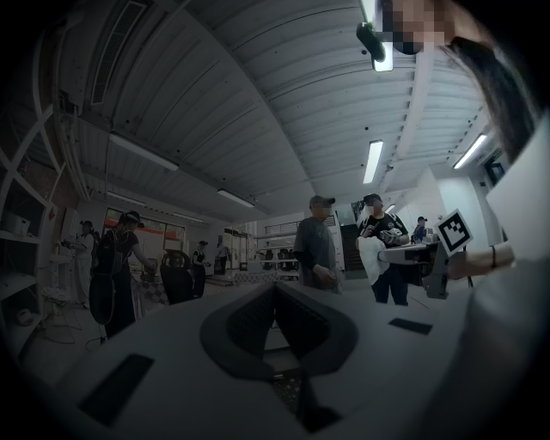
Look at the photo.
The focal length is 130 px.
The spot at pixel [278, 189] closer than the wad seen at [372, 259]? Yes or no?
no

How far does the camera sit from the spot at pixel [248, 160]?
about 2.36 m

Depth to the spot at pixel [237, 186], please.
about 3.19 m

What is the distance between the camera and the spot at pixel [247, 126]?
about 1.66 m

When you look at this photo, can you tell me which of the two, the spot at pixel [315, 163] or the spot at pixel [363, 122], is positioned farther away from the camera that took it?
the spot at pixel [315, 163]

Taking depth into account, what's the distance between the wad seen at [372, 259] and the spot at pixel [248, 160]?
about 2.55 m

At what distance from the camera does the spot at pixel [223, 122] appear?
about 1.53 m

